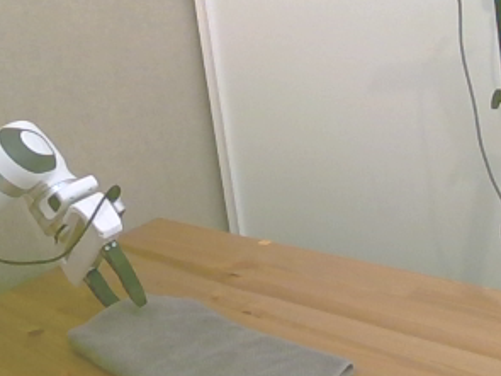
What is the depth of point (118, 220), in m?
0.96
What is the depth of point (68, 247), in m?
1.04
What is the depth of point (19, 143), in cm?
94.1
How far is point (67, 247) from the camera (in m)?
1.05
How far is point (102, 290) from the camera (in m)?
1.04
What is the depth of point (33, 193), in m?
1.01
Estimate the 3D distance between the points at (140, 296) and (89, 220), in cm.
13.3
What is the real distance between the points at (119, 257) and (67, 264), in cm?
14.2
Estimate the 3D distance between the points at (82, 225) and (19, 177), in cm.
11.3
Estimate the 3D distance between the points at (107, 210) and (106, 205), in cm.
0.9
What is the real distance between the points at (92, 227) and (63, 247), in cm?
13.6
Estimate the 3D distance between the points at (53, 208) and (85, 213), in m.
0.07
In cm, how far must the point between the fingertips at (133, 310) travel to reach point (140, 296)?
4.8
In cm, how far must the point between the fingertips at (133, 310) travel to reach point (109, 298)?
5.8
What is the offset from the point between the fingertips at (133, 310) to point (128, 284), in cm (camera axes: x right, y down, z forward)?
0.0, -4.6, -3.7
